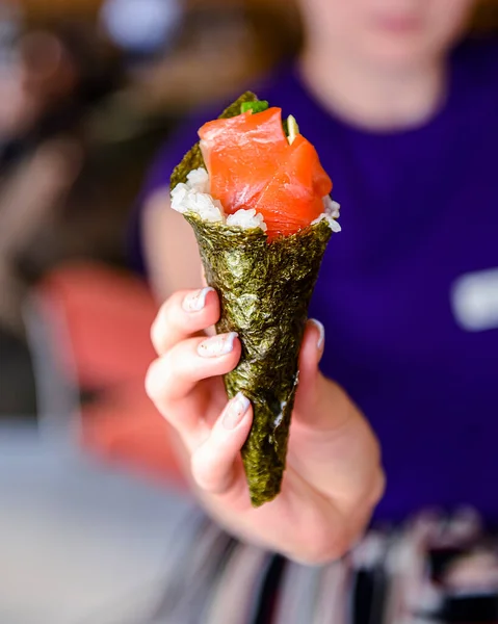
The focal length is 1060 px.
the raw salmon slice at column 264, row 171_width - 38 millimetres.
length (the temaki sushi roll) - 150 millimetres.
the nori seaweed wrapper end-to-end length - 148 millimetres.
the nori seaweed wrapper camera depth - 395 millimetres.
